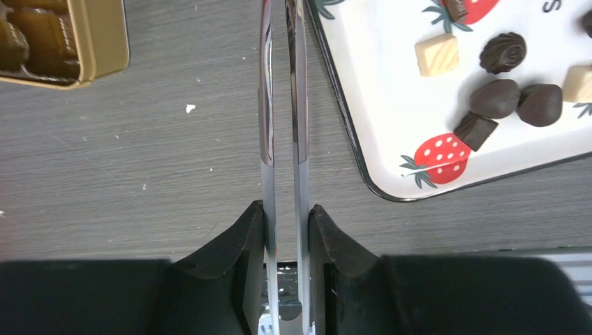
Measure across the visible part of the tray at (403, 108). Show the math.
Physical span ≈ 14.2 cm
Opposite edges: (450, 20), (450, 190)
Span in the image = 190 - 20 = 170 px
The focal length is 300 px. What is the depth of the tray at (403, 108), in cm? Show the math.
Distance = focal length * physical span / span in the image = 300 * 14.2 / 170 = 25.1 cm
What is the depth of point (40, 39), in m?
0.221
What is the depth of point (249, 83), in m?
0.258
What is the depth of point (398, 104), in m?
0.254
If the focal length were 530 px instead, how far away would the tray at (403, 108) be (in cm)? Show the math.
Distance = focal length * physical span / span in the image = 530 * 14.2 / 170 = 44.3 cm
